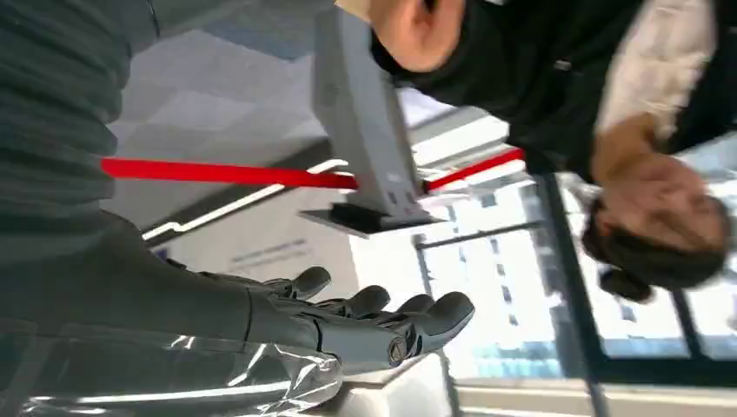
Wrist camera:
3D dist pixel [291, 254] to pixel [339, 243] (m): 0.66
pixel [430, 135] range from camera (m): 3.65
distant one of pixel [244, 262], pixel [339, 243]: pixel [244, 262]
pixel [340, 44] observed depth (m): 1.29
line length pixel [430, 135] to pixel [340, 44] (m): 2.46
